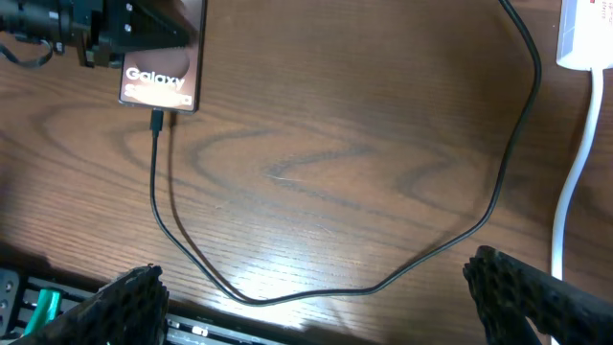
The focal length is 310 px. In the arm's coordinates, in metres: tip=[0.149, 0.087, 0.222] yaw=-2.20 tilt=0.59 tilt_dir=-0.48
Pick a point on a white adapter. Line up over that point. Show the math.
White adapter: pixel (586, 18)
Spot straight below the gripper: (326, 239)
Offset right in the image ≈ 0.253 m
Offset up in the image ≈ 0.216 m
Image right, in the arm's axes = (cos(yaw), sin(yaw)) = (cos(-2.20), sin(-2.20)) = (-0.589, -0.808)
Image up, in the arm's axes = (-sin(yaw), cos(yaw)) = (0.808, -0.589)
Move = offset right * image right + offset up * image up = 0.253 * (-0.589, -0.808) + 0.216 * (0.808, -0.589) = (0.026, -0.332) m
Goal = tip + move = (0.149, 0.087) + (0.026, -0.332) = (0.175, -0.245) m
Distance to move = sqrt(0.026^2 + (-0.332)^2) = 0.333 m
Lined up already (within 0.02 m)? 0.333 >= 0.02, so no
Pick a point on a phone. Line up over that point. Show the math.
Phone: pixel (160, 71)
Spot straight below the gripper: (326, 239)
Offset right in the image ≈ -0.185 m
Offset up in the image ≈ 0.182 m
Image right, in the arm's axes = (cos(yaw), sin(yaw)) = (cos(-2.20), sin(-2.20)) = (-0.589, -0.808)
Image up, in the arm's axes = (-sin(yaw), cos(yaw)) = (0.808, -0.589)
Move = offset right * image right + offset up * image up = -0.185 * (-0.589, -0.808) + 0.182 * (0.808, -0.589) = (0.256, 0.042) m
Goal = tip + move = (0.149, 0.087) + (0.256, 0.042) = (0.405, 0.129) m
Distance to move = sqrt(0.256^2 + 0.042^2) = 0.259 m
Lined up already (within 0.02 m)? 0.259 >= 0.02, so no
